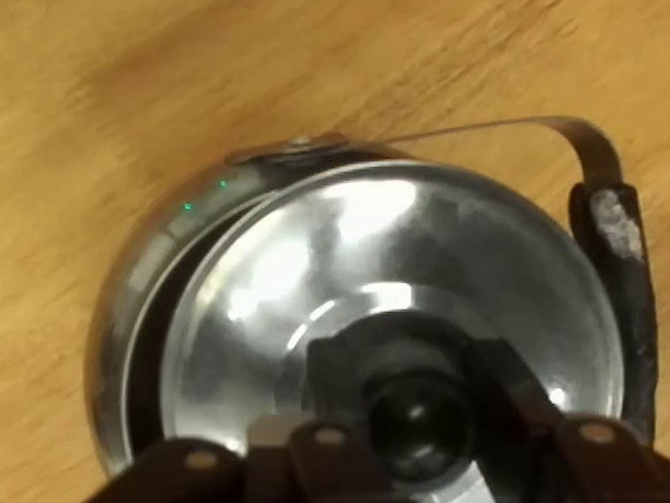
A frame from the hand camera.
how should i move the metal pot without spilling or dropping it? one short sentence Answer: lift it slowly by its black handle grip and keep it level.
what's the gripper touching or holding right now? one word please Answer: lid
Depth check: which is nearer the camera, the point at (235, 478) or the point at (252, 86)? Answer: The nearer one is the point at (235, 478).
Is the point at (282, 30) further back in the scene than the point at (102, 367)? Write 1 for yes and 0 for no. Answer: 1
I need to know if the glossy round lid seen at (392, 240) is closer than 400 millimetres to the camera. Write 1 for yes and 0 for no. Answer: 1
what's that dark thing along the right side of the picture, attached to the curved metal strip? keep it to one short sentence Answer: it's the worn black grip of the pot's handle.
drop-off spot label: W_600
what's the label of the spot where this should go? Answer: it's W_600
